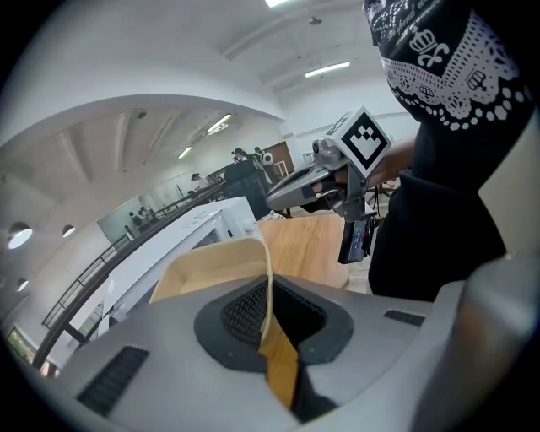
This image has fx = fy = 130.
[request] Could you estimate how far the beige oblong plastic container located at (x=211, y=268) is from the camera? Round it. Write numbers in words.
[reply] sixteen centimetres
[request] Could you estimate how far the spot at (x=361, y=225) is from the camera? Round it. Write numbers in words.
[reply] nineteen centimetres
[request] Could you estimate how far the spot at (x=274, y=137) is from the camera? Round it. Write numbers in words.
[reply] four hundred thirty-five centimetres
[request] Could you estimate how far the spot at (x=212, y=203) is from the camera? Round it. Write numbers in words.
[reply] forty-five centimetres
